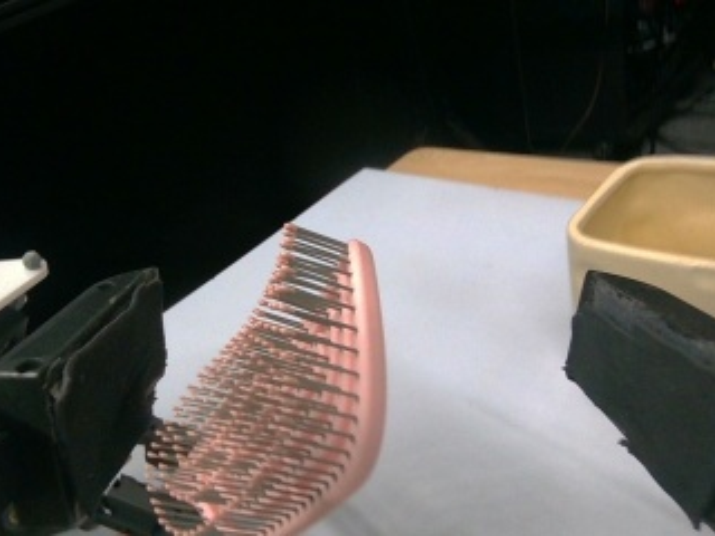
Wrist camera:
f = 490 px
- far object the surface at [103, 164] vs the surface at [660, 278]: The surface at [103, 164]
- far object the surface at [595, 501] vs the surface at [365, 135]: The surface at [365, 135]
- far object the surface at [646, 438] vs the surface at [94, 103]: The surface at [94, 103]
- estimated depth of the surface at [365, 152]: 1531 mm
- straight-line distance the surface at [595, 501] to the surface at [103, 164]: 1093 mm
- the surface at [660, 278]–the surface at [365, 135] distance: 1369 mm
